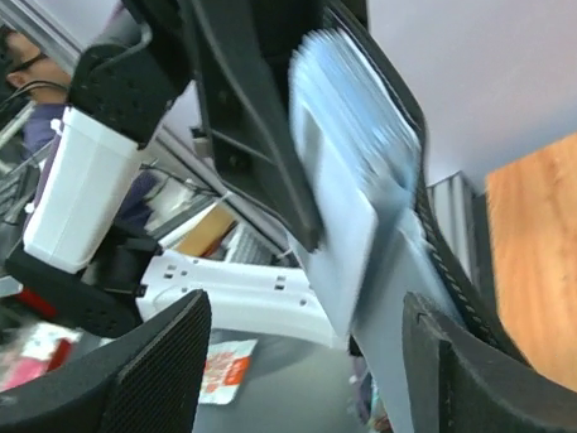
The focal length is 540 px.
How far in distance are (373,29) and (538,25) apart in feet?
0.61

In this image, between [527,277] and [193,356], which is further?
[527,277]

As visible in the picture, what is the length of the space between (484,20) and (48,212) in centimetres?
49.2

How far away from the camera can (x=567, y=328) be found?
1.566 feet

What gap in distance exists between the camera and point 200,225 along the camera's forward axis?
0.96 meters

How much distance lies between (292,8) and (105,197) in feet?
0.81

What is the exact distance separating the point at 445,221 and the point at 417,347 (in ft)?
2.00

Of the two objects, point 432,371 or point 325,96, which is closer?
point 432,371

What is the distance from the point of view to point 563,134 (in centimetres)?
67.5

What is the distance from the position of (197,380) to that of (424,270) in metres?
0.07

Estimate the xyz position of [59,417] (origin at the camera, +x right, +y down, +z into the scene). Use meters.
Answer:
(-0.028, 0.025, 0.068)

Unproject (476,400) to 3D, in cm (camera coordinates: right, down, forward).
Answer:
(2.7, 2.7, 7.6)

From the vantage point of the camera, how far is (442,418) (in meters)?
0.10

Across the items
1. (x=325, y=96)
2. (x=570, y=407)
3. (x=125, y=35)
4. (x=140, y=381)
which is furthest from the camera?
(x=125, y=35)

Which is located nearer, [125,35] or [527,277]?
[125,35]

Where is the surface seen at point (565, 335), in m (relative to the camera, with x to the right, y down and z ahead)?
(0.253, 0.109, 0.475)

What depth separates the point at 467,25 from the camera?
2.010 ft

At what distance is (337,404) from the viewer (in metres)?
0.62

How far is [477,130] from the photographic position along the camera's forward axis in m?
0.70

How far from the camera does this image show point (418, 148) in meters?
0.15

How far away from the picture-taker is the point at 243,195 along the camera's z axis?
23.9 centimetres

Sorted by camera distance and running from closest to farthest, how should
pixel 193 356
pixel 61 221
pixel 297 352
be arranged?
pixel 193 356, pixel 61 221, pixel 297 352
